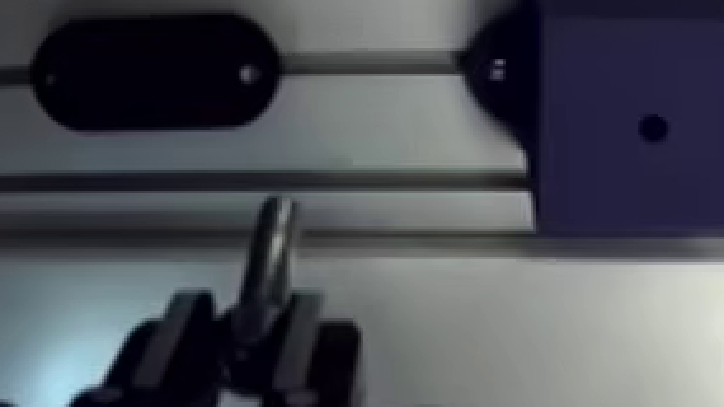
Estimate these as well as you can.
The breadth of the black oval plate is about 1.7 inches.
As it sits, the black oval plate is 0.9 inches tall.
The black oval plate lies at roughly 14.3 inches from the camera.
